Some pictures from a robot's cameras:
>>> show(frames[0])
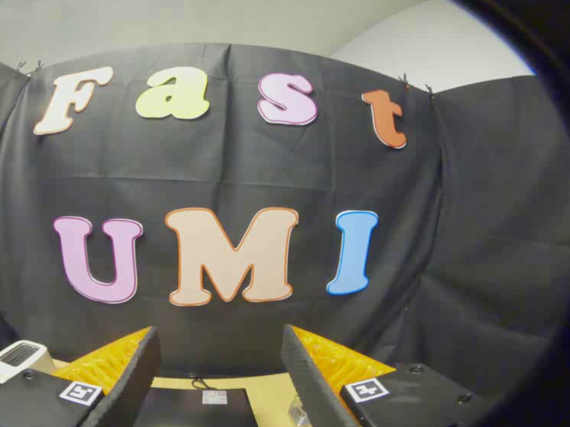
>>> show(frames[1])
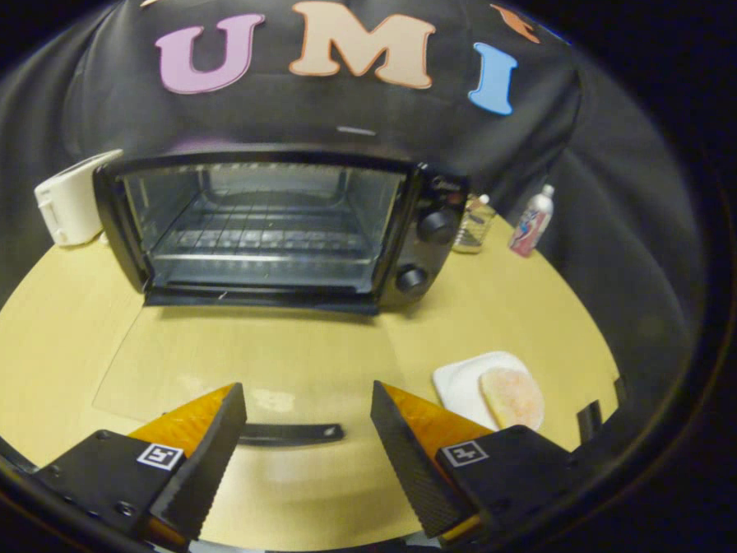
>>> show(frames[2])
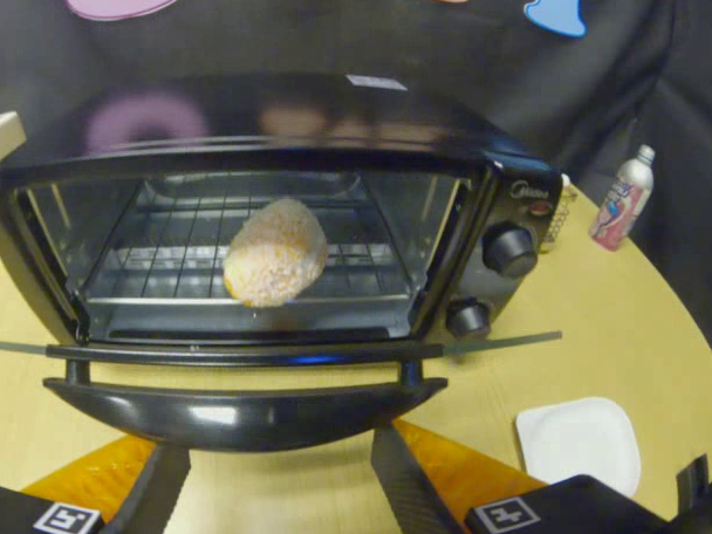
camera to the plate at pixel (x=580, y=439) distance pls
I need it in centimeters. Looks like 26.0 cm.
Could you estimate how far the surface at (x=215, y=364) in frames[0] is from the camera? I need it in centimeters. Depth: 64.1 cm.
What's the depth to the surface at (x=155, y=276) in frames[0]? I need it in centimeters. Looks like 60.0 cm.
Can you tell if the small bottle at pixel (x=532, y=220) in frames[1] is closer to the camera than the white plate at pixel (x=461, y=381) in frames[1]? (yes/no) no
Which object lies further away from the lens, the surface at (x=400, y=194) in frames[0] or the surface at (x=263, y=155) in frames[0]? The surface at (x=400, y=194) in frames[0].
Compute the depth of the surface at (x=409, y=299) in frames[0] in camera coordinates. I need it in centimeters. The depth is 93.5 cm.
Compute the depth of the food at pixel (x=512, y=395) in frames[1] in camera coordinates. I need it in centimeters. 25.5 cm from the camera.
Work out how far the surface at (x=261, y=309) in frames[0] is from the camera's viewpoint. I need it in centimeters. I'd estimate 69.4 cm.
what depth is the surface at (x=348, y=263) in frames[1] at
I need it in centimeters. I'd estimate 29.1 cm.
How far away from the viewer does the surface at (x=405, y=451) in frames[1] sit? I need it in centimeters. I'd say 8.5 cm.
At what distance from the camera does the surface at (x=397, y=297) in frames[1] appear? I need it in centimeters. Roughly 31.1 cm from the viewpoint.
